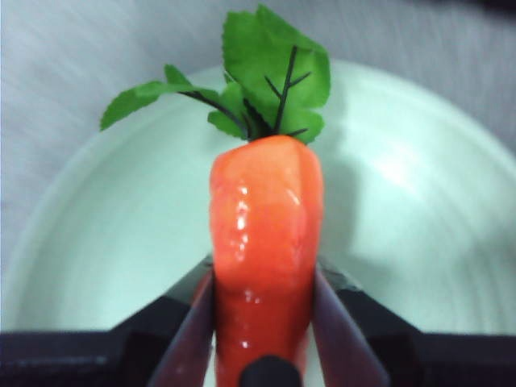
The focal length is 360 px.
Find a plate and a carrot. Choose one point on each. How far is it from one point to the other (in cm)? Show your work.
Plate: pixel (420, 221), depth ≈ 14.4 cm
Carrot: pixel (266, 181), depth ≈ 11.1 cm
Offset in the image plane ≈ 6.3 cm
Depth offset = 14.4 − 11.1 = 3.3 cm
Straight-line distance = √(offset in the image plane² + depth offset²) = √(6.3² + 3.3²) = 7.1 cm
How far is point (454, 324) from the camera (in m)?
0.128
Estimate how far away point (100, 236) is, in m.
0.174
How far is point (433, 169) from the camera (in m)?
0.149
